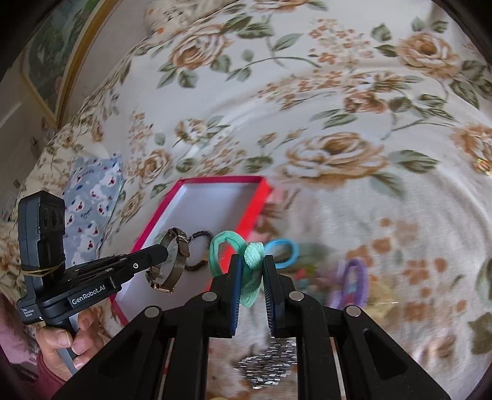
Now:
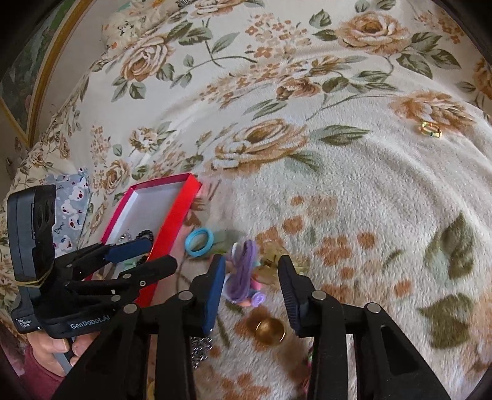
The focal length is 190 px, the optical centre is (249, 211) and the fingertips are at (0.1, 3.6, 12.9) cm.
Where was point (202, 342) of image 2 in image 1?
[284, 356]
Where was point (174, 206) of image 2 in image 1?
[246, 210]
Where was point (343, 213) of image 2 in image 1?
[424, 239]
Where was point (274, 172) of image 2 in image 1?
[360, 190]
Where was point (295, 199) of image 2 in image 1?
[384, 221]
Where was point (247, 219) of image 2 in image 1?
[336, 234]
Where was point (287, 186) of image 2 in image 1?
[375, 207]
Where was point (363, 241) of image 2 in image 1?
[437, 265]
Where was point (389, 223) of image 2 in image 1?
[456, 252]
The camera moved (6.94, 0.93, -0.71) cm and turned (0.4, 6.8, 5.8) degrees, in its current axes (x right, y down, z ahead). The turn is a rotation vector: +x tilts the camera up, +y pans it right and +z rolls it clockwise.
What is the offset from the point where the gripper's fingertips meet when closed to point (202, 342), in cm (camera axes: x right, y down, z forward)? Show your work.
Same point in image 1: (284, 356)
Lens distortion: too large to triangulate
Estimated depth ≈ 13.5 cm
Right of the camera ≈ -4.2 cm
Down from the camera ≈ 11.6 cm
From the fingertips = (right, down, depth) - fingertips = (-4.2, 11.6, 13.5) - (0.1, 3.6, 12.9) = (-4.3, 8.0, 0.6) cm
Between the fingers? no
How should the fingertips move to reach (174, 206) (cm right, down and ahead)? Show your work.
Same point in image 1: (246, 210)
Lens distortion: too large to triangulate
Estimated depth ≈ 23.5 cm
Right of the camera ≈ -9.9 cm
Down from the camera ≈ -0.6 cm
From the fingertips = (right, down, depth) - fingertips = (-9.9, -0.6, 23.5) - (0.1, 3.6, 12.9) = (-10.0, -4.2, 10.6) cm
Between the fingers? no
